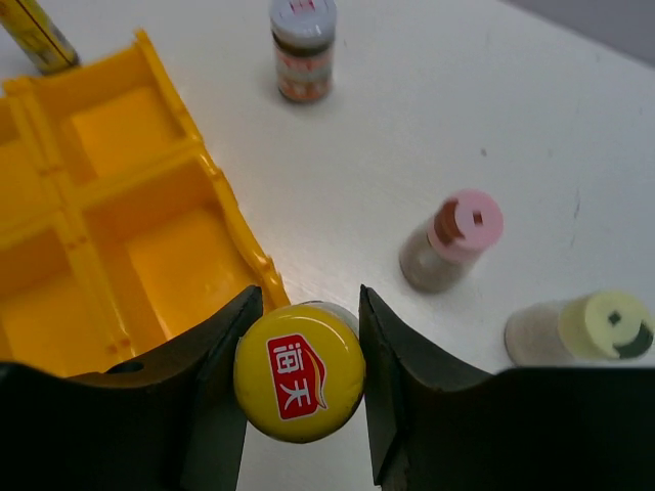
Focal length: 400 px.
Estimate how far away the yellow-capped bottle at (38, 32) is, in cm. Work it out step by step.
Physical span ~ 4.0 cm
Edges: (20, 47), (51, 22)
Apparent span = sqrt((51 - 20)**2 + (47 - 22)**2) = 40 px
Depth = focal length * physical span / apparent span = 400 * 4.0 / 40 = 40.0 cm
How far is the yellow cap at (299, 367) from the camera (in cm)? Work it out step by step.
Physical span ~ 3.3 cm
Edges: (299, 305), (299, 442)
Apparent span = 442 - 305 = 137 px
Depth = focal length * physical span / apparent span = 400 * 3.3 / 137 = 9.6 cm
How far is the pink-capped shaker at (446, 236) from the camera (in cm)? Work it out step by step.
Physical span ~ 4.7 cm
Edges: (429, 219), (473, 263)
Apparent span = sqrt((473 - 429)**2 + (263 - 219)**2) = 62 px
Depth = focal length * physical span / apparent span = 400 * 4.7 / 62 = 30.3 cm
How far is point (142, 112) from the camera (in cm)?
43.1
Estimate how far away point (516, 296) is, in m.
0.382
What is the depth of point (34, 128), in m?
0.334
